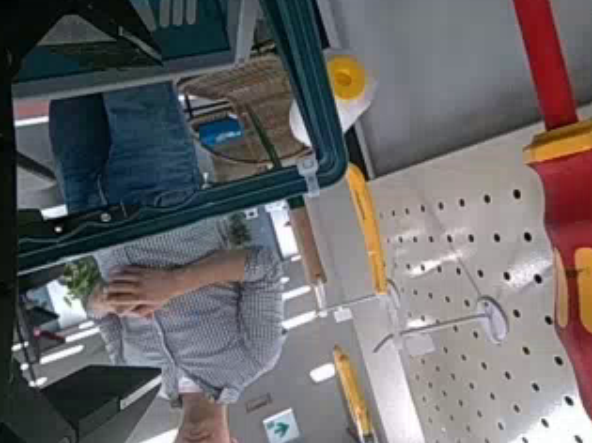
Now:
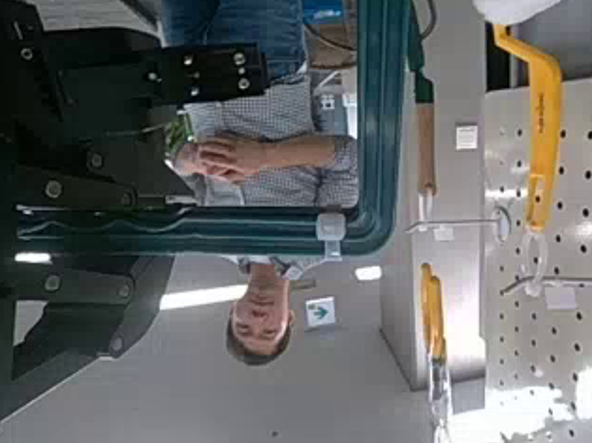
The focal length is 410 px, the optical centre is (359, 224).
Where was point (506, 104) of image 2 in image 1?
hidden
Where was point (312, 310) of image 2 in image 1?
[272, 429]
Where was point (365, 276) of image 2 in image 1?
[321, 377]
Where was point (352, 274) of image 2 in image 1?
[308, 378]
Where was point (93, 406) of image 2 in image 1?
out of view
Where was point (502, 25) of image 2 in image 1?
hidden
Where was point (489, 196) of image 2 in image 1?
hidden
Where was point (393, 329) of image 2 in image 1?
hidden
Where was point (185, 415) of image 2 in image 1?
out of view
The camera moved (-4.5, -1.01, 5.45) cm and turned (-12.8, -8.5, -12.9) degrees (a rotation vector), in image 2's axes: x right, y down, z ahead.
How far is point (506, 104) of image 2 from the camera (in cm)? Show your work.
Same point in image 1: hidden, so can't triangulate
Depth ≈ 38.8 cm
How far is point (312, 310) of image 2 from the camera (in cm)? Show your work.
Same point in image 1: (272, 429)
Lens distortion: small
Corrected for the turn = (272, 429) rotated by (12.8, 8.5, 12.9) degrees = (309, 306)
Parallax in y = 306 − 310 = -4 px, too small to triangulate
Depth ≈ 345.6 cm
